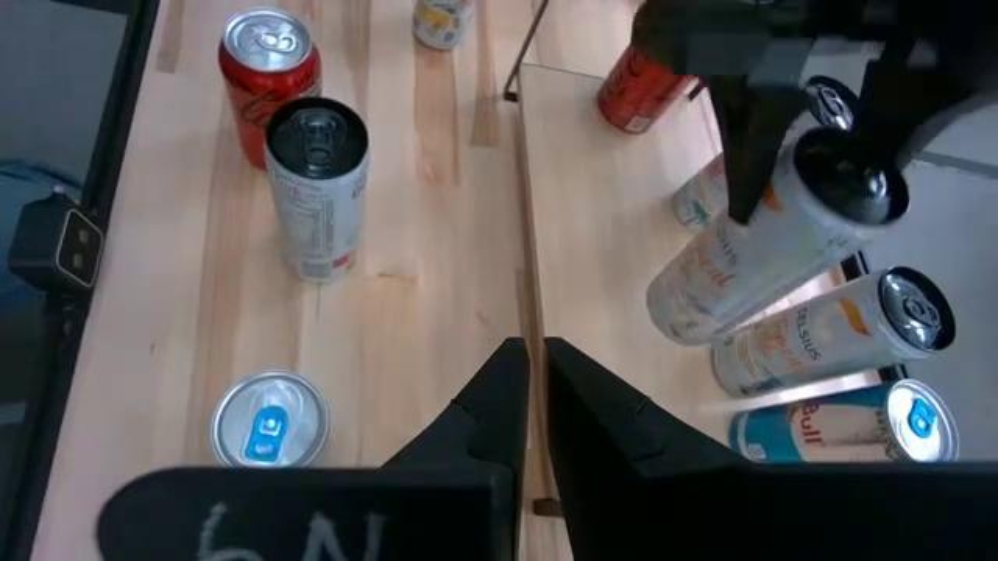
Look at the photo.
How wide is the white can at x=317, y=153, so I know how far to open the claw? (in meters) About 0.051 meters across.
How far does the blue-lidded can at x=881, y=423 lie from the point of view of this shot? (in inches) 11.5 inches from the camera.
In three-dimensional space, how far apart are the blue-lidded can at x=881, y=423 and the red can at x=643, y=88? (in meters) Around 0.306 meters, point to point.
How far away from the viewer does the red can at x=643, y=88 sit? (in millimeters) It's about 440 millimeters away.
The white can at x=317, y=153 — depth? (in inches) Looks like 10.8 inches.
